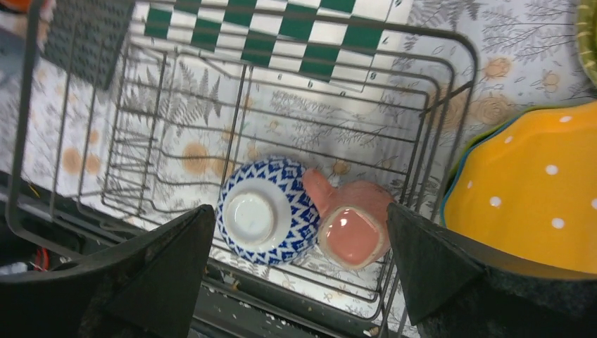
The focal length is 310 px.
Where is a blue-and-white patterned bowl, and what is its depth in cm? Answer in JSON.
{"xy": [266, 211], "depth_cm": 26.8}
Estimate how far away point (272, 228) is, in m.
0.268
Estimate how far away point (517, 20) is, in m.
0.273
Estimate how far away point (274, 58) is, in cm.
34.2
